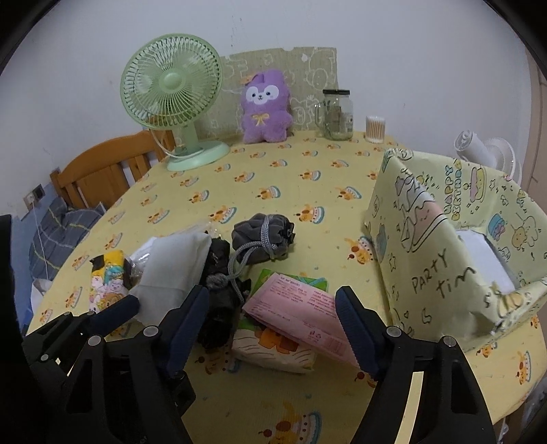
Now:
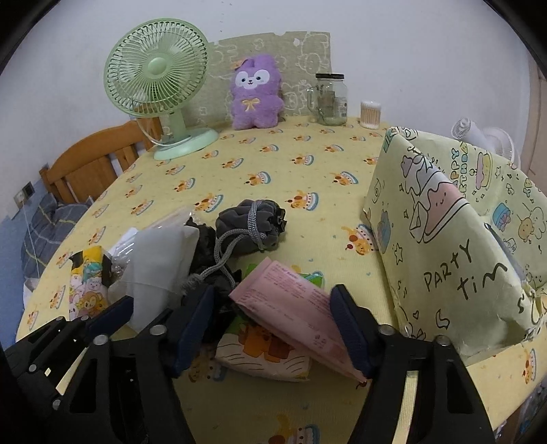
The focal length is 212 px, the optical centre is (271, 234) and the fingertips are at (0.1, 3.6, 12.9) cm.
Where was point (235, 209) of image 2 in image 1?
[249, 222]
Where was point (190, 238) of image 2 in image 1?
[201, 244]
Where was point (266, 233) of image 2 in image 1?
[277, 245]
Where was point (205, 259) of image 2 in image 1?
[223, 266]
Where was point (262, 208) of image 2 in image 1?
[273, 222]
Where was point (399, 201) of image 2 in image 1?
[393, 216]
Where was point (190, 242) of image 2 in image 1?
[201, 248]
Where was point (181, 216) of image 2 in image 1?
[198, 227]
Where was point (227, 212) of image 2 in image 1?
[242, 225]
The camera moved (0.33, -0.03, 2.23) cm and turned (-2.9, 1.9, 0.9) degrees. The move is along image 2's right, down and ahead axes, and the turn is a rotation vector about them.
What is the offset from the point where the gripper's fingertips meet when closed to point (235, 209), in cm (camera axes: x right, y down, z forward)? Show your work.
Match in image 1: (249, 222)
Lens distortion: small
With the camera's turn undone = (249, 222) rotated by (2.9, -1.9, -0.9) degrees = (241, 212)
Shift in x = 241 − 235 = 6 px, too small to triangulate
Depth ≈ 17.9 cm
Right of the camera = (x − centre x) × depth ÷ focal length = (235 − 271) × 17.9 ÷ 212 = -3.0 cm
Down from the camera = (y − centre y) × depth ÷ focal length = (209 − 234) × 17.9 ÷ 212 = -2.1 cm
From the fingertips = (right, down, depth) − fingertips = (-3.0, -2.1, 17.9) − (0.1, 3.6, 12.9) = (-3.1, -5.7, 5.0) cm
Would the fingertips close on that exact spot? no
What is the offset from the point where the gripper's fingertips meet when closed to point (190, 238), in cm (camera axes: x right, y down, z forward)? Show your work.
Match in image 1: (201, 244)
Lens distortion: too large to triangulate
Depth ≈ 14.0 cm
Right of the camera ≈ -5.7 cm
Down from the camera ≈ 0.3 cm
From the fingertips = (right, down, depth) − fingertips = (-5.7, 0.3, 14.0) − (0.1, 3.6, 12.9) = (-5.8, -3.3, 1.1) cm
Would the fingertips close on that exact spot? no
